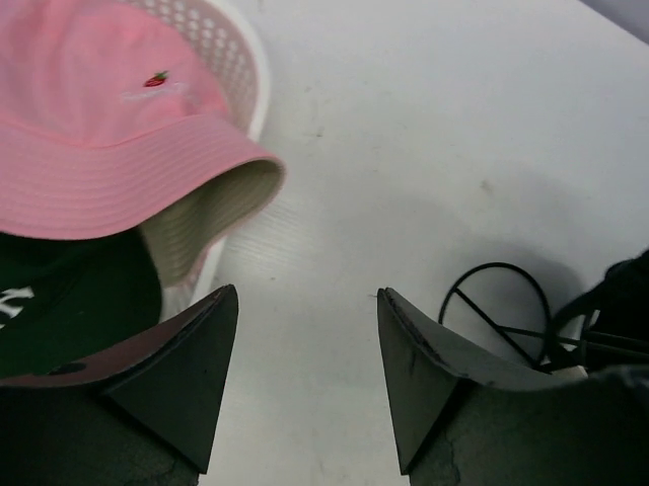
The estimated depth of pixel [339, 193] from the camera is 39.0 centimetres.
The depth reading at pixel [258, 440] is 36.9 centimetres.
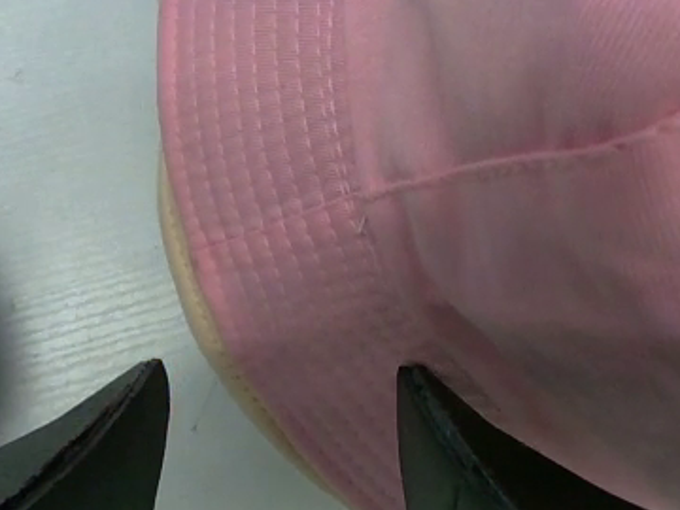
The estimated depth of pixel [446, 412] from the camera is 11.3 centimetres.
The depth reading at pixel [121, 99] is 27.4 centimetres.
